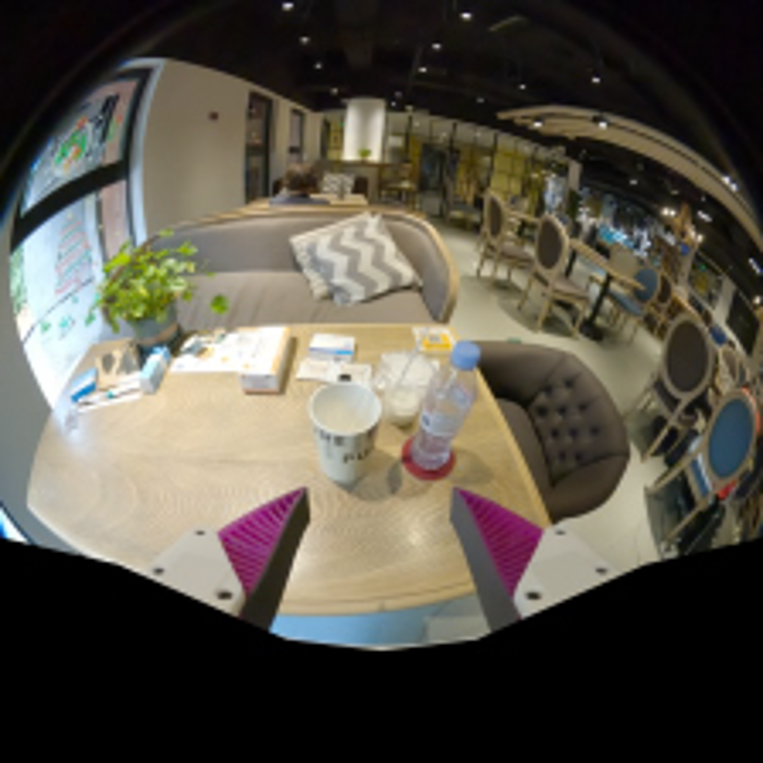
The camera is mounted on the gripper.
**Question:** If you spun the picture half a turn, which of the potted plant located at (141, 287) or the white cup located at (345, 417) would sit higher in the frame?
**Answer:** the white cup

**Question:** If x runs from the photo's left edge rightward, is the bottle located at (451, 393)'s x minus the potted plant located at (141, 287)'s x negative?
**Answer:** no

